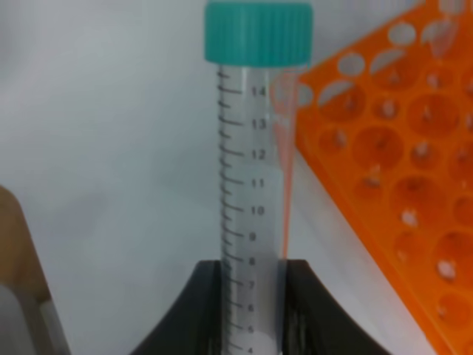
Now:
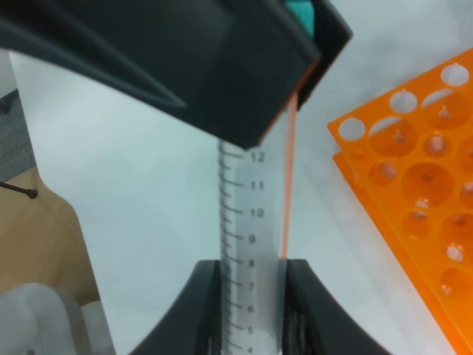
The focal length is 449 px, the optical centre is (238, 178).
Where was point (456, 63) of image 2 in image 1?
[402, 21]
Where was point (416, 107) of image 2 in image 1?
[364, 69]
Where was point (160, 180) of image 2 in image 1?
[103, 164]
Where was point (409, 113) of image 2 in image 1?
[357, 75]
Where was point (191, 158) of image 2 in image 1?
[136, 138]
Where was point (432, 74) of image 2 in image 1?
[379, 33]
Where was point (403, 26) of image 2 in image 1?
out of view
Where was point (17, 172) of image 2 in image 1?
out of view
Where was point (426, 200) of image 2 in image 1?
[377, 165]
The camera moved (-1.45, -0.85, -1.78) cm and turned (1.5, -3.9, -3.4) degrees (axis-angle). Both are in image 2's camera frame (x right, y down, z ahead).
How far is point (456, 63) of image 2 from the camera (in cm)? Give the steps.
In image 1: (402, 21)
Lens distortion: small
Without the rotation = (402, 21) rotated by (-1.5, 3.9, 3.4) degrees = (445, 41)
Parallax in y = 41 - 63 = -22 px
Pixels from centre = 41 - 178 = -137 px
Depth = (focal length · move down - pixels from centre · move ahead) / parallax = (449 · (-0.85) - (-137) · (-1.78)) / (-22) = (-381.65 - 243.86) / (-22) = -625.51 / (-22) = 28.4 cm
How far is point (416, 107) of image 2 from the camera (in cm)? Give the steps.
In image 1: (364, 69)
Lens distortion: small
Without the rotation = (364, 69) rotated by (-1.5, 3.9, 3.4) degrees = (403, 88)
Parallax in y = 88 - 107 = -19 px
Pixels from centre = 88 - 178 = -90 px
Depth = (focal length · move down - pixels from centre · move ahead) / parallax = (449 · (-0.85) - (-90) · (-1.78)) / (-19) = (-381.65 - 160.2) / (-19) = -541.85 / (-19) = 28.5 cm
